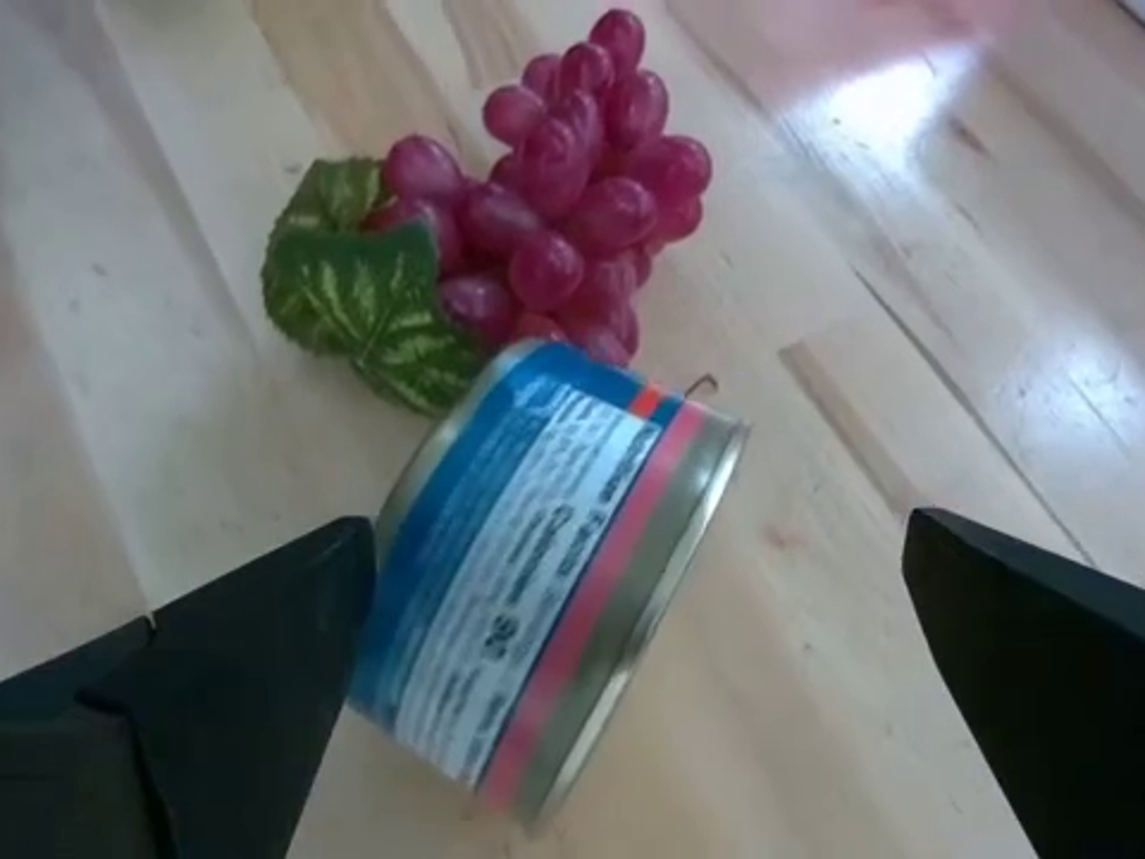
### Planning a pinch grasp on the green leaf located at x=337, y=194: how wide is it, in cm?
2.1 centimeters

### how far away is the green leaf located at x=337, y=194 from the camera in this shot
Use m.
0.180 meters

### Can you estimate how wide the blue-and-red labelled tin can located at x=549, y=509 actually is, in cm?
4.2 centimeters

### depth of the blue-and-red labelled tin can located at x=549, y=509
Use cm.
11.3 centimeters

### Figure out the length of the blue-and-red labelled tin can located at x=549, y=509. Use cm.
6.6 centimeters

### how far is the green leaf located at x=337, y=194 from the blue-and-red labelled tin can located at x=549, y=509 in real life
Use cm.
10.7 centimeters

